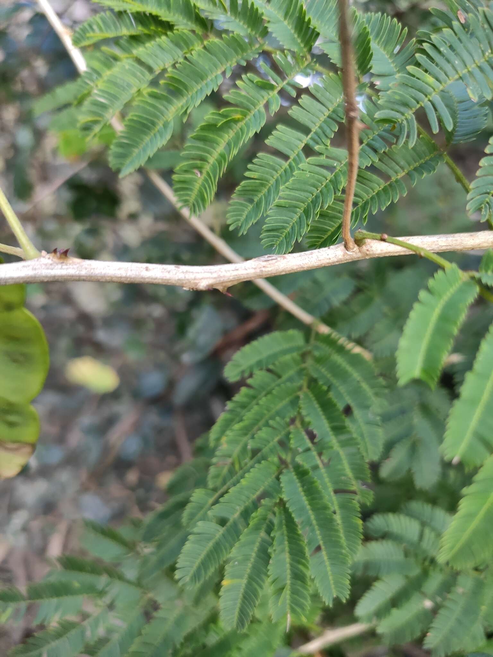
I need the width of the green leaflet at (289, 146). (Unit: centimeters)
1.2
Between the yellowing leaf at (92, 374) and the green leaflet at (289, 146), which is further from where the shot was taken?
yellowing leaf
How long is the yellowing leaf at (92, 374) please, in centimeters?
3.9
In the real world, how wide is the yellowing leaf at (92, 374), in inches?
0.8
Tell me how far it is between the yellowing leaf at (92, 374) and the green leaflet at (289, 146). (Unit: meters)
0.255
